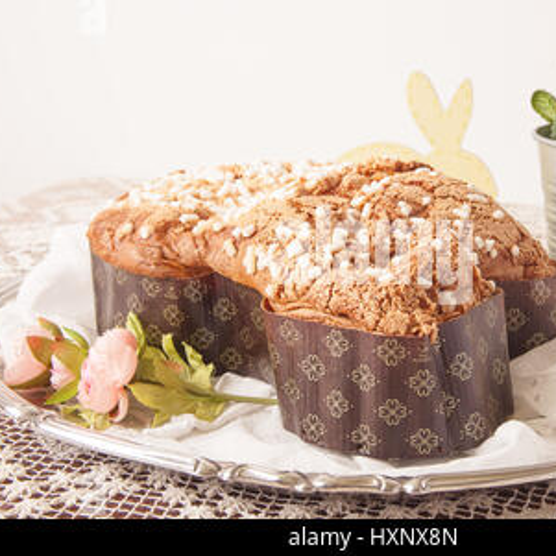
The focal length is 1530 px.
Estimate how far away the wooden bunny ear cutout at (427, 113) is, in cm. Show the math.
Endpoints: (410, 74), (440, 142)
Real size ≈ 4.8 cm
Size in the image = √((440 - 410)² + (142 - 74)²) = 74 px
Distance = focal length · real size / size in the image = 1530 · 4.8 / 74 = 99.2 cm
